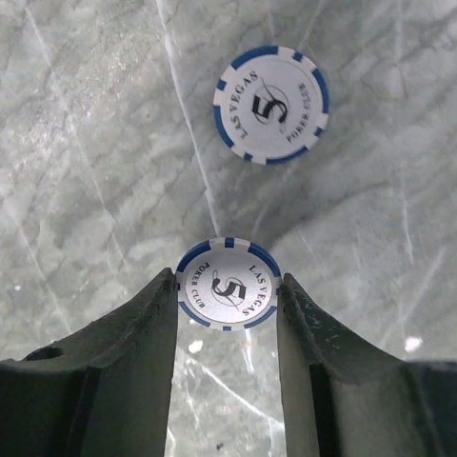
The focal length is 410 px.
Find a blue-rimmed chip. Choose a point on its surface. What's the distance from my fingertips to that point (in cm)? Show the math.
Where the fingertips would meet: at (231, 279), depth ≈ 14.9 cm
Blue-rimmed chip: at (270, 99), depth ≈ 14.0 cm
Forward = object depth - fingertip depth = 14.0 - 14.9 = -0.9 cm
Right of the fingertips ≈ 1.4 cm
Down from the fingertips ≈ -6.2 cm
Distance = √(forward² + right² + down²) = √((-0.9)² + 1.4² + (-6.2)²) = 6.4 cm
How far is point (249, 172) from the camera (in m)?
0.155
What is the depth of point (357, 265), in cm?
17.8
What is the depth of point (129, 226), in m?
0.163
